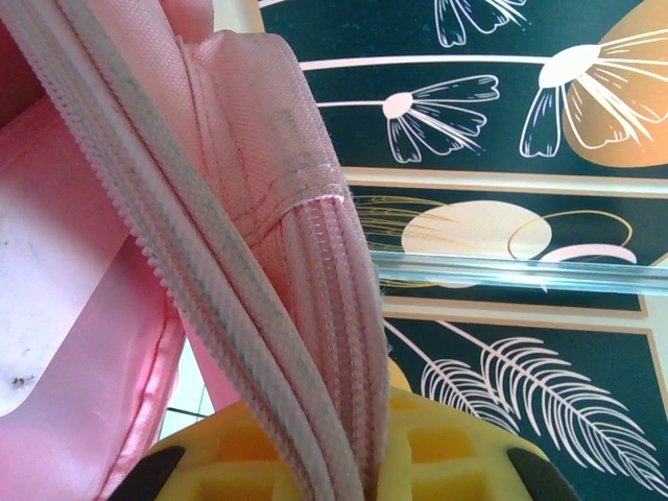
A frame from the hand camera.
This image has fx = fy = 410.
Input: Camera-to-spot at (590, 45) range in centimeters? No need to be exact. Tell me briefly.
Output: 38 cm, roughly.
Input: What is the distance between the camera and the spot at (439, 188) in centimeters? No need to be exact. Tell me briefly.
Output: Somewhere near 60 cm.
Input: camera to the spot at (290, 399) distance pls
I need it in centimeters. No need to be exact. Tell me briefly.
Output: Maybe 6 cm.
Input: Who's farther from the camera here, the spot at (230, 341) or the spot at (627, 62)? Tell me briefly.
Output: The spot at (627, 62) is deeper.
